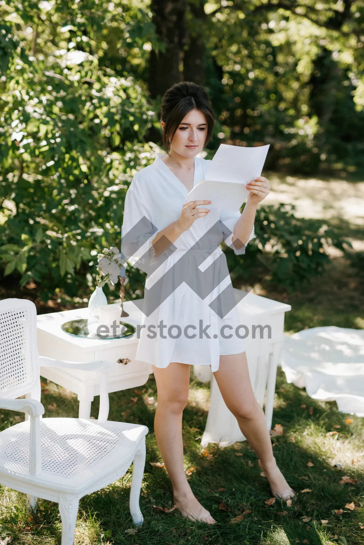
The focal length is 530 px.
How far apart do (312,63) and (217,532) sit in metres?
14.2

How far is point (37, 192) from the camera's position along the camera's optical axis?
452 cm

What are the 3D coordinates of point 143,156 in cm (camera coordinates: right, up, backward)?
(-32, 98, -441)

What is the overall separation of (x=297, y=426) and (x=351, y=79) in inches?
576

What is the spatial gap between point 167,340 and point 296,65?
47.0 feet

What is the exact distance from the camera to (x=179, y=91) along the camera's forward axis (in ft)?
7.79

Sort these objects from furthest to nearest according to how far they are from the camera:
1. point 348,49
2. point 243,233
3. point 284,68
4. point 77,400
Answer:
point 284,68
point 348,49
point 77,400
point 243,233

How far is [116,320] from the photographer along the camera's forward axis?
282cm

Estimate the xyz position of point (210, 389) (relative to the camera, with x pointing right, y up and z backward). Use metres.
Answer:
(0.19, -0.75, -3.37)

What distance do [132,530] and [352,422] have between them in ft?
5.92

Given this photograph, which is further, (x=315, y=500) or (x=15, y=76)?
(x=15, y=76)

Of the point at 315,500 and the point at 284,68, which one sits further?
the point at 284,68

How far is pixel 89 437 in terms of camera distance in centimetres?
233

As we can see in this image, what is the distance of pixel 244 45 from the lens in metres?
7.95

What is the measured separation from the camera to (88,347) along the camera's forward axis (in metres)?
2.59

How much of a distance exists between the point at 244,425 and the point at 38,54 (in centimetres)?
404

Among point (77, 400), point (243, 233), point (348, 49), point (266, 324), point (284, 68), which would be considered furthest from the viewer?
point (284, 68)

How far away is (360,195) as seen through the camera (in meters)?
12.8

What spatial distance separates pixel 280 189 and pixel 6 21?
1010 centimetres

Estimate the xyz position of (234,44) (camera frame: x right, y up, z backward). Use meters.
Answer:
(0.76, 3.30, -7.58)

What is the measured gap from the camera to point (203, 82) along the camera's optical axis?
727 cm

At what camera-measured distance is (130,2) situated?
5375 mm

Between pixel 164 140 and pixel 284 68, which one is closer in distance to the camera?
pixel 164 140
